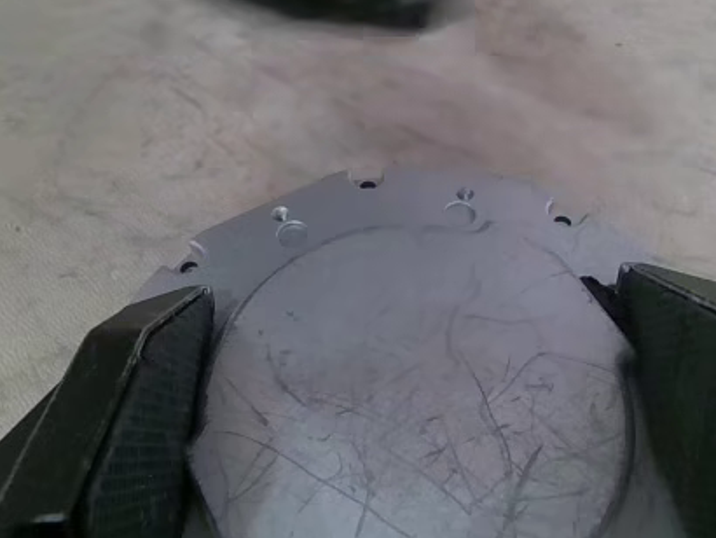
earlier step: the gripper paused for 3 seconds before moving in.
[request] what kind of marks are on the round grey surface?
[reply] it's covered in lots of thin, dark scratches going in different directions.
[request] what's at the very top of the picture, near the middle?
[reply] it's a blurry black object that's partly cut off, so it's hard to say what it is.
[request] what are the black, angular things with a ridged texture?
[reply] they look like the gripper's own fingers.
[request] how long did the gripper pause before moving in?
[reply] 3 seconds
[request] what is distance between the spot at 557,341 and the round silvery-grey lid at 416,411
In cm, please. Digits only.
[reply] 2.2
